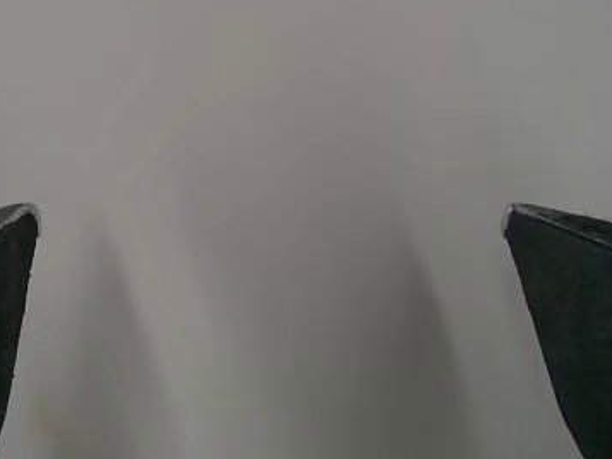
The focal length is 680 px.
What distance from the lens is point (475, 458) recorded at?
0.113m

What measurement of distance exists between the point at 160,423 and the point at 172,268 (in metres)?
0.027

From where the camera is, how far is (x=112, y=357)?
120 millimetres

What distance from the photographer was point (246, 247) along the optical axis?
0.416 feet

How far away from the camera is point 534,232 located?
0.098 metres

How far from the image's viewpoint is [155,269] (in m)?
0.125

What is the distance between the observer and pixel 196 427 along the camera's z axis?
0.118 meters

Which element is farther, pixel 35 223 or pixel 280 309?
pixel 280 309

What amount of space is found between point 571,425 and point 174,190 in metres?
0.076

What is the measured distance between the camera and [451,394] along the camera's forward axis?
0.388 ft

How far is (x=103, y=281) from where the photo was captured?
12.3 cm

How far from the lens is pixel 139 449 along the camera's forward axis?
11.6 cm

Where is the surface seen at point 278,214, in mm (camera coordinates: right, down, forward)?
(-5, -3, 128)

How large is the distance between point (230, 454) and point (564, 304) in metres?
0.059

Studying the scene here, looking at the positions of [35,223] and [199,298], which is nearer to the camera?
[35,223]

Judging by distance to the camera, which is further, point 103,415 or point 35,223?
point 103,415

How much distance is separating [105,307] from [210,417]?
0.027 m

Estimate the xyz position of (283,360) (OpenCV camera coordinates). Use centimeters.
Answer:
(-0.4, 2.3, 12.2)

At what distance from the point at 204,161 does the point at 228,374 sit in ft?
0.131

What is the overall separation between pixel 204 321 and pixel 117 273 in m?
0.019

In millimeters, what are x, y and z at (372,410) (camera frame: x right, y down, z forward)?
(11, 30, 119)
